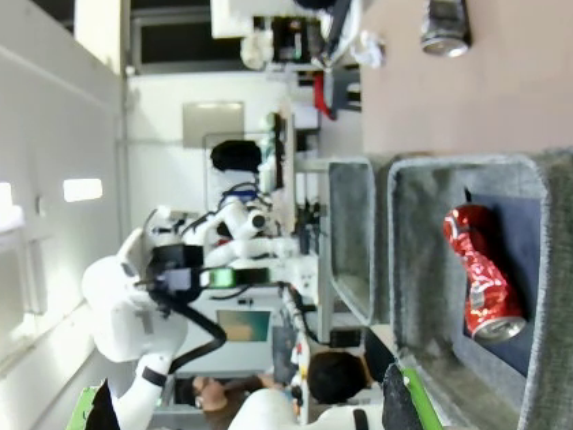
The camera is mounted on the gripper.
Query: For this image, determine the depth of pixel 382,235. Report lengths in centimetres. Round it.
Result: around 61 centimetres
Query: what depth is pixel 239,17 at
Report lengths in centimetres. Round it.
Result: around 490 centimetres
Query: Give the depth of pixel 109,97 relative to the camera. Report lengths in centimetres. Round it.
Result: around 518 centimetres
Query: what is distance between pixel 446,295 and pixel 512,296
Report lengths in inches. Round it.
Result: around 6 inches
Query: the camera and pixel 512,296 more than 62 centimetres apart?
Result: no
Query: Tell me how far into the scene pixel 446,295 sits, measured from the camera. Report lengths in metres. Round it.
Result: around 0.55 metres
